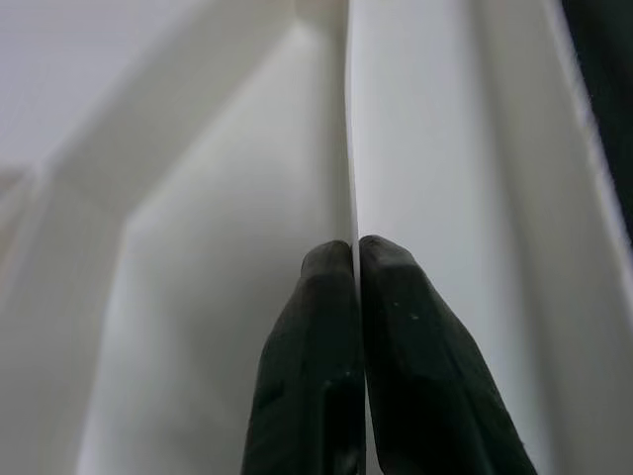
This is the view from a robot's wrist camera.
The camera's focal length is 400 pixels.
> Work out how far the spot at [338, 256] is from the camera's viewpoint. Tell me briefly.
0.079 metres, roughly.
> What's farther from the viewpoint: the spot at [121, 256] or the spot at [394, 307]? Tell me briefly.
The spot at [121, 256] is deeper.
> Which one's nearer, the spot at [396, 305] or the spot at [484, 200]? Tell me briefly.
It looks like the spot at [396, 305] is nearer.
> What's the length of the vector from the spot at [313, 253] to the spot at [484, 200]? Tell me briefly.
0.072 metres or so.
> Give the 3D distance separating the spot at [121, 256] and the spot at [394, 307]. Tell me briefly.
Looks like 0.116 metres.
> So how far away from us is the spot at [313, 253] in this picture? Tell me briefly.
Depth: 0.087 metres.
> Where along the depth axis is the spot at [492, 384], counting from the camera? Tell me briefly.
0.060 metres or so.
> How far do you reckon the spot at [492, 384] is from the spot at [338, 256]? Tell me briefly.
approx 0.034 metres
